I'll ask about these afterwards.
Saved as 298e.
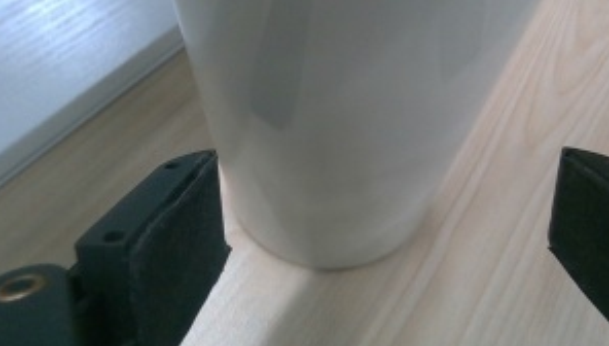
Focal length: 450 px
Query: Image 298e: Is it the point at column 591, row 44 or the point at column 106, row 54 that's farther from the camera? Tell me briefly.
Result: It's the point at column 591, row 44.
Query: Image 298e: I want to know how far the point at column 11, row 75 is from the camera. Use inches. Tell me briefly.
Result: Close to 7.7 inches.
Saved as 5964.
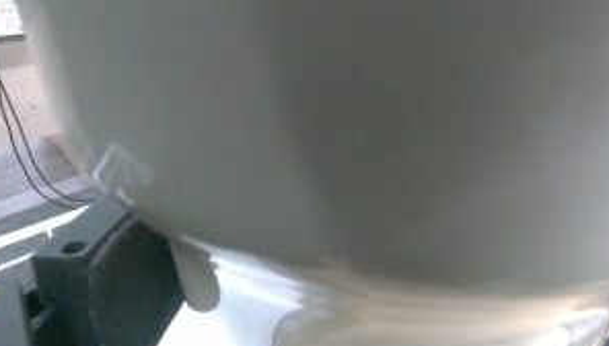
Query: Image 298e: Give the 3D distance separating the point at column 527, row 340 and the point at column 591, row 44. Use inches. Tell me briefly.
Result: 7.6 inches or so.
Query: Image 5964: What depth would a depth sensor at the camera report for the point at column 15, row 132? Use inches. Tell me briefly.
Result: I'd say 57.5 inches.
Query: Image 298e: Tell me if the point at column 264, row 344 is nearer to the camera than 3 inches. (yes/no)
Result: no
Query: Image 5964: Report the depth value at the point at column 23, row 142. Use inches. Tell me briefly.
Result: The depth is 58.6 inches.
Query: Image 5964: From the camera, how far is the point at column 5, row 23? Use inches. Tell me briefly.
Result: About 50.5 inches.
